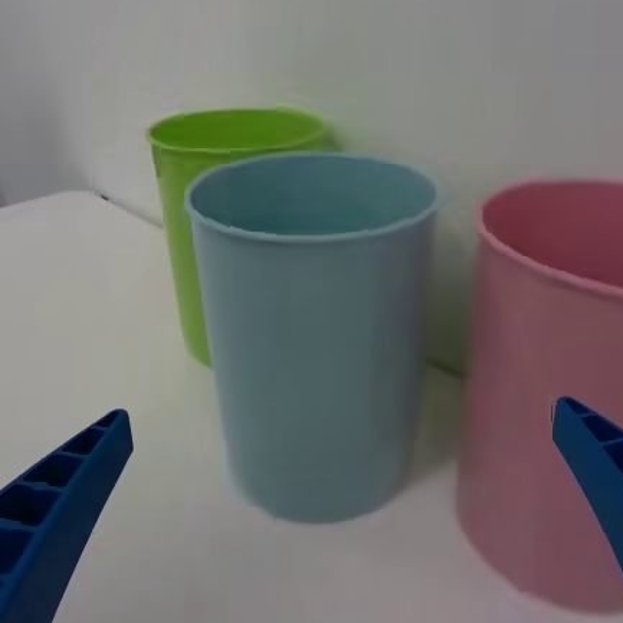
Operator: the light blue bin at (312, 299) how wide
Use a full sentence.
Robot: The span of the light blue bin at (312, 299) from edge to edge is 137 mm.
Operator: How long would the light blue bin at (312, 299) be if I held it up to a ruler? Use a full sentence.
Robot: At full length, the light blue bin at (312, 299) measures close to 264 mm.
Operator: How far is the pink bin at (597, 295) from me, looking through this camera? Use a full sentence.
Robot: In this image, the depth of the pink bin at (597, 295) is roughly 246 mm.
